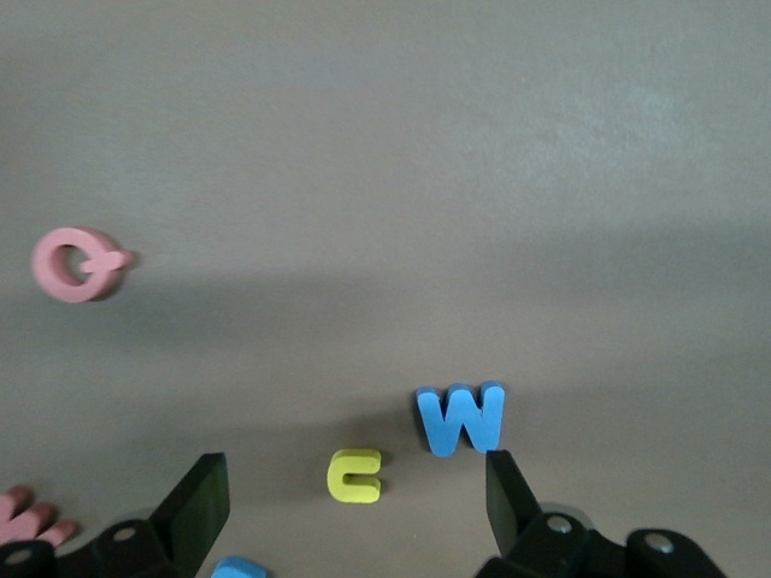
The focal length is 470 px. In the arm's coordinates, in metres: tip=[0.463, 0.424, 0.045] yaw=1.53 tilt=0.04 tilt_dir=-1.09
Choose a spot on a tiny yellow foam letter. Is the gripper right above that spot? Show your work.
Tiny yellow foam letter: pixel (354, 475)
Where the gripper would land: (367, 405)
Error right in the image: about -0.007 m
Error up in the image: about -0.034 m
Image right, in the arm's axes = (cos(yaw), sin(yaw)) = (cos(1.53), sin(1.53)) = (0.041, 0.999)
Image up, in the arm's axes = (-sin(yaw), cos(yaw)) = (-0.999, 0.041)
Move = error right * image right + error up * image up = -0.007 * (0.041, 0.999) + (-0.034) * (-0.999, 0.041) = (0.034, -0.008) m
Target = tip + move = (0.463, 0.424) + (0.034, -0.008) = (0.497, 0.416) m
Length of the move = sqrt(0.034^2 + (-0.008)^2) = 0.035 m
Lined up (within 0.02 m)? 0.035 >= 0.02, so no
